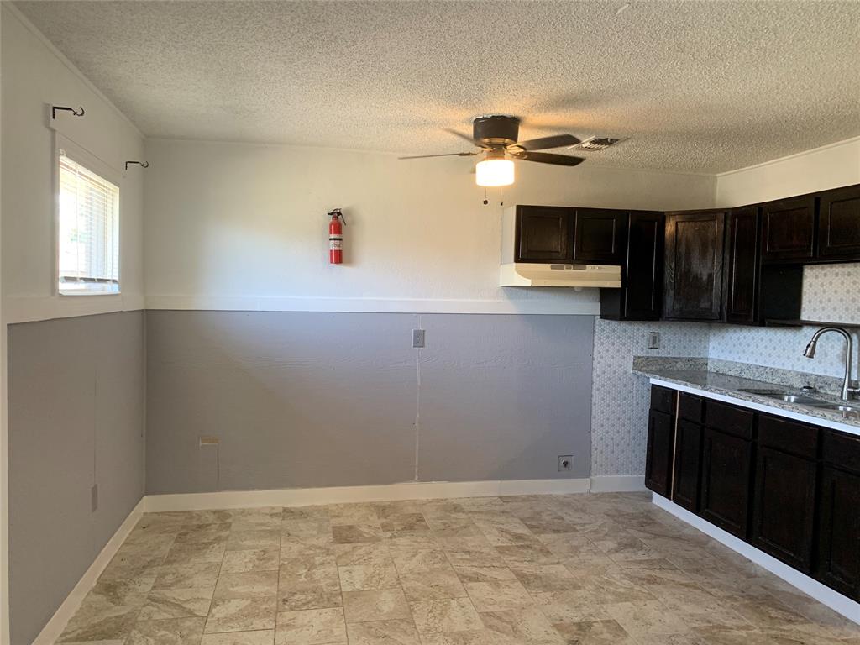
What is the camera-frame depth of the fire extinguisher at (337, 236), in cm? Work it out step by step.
Edge pixels: (336, 208), (338, 265)
Actual size across the line of sight ≈ 38.0 cm
Apparent size = √((338 − 336)² + (265 − 208)²) = 57 px
Focal length ≈ 620 px
Distance = focal length × actual size ÷ apparent size = 620 × 38.0 ÷ 57 = 413.3 cm
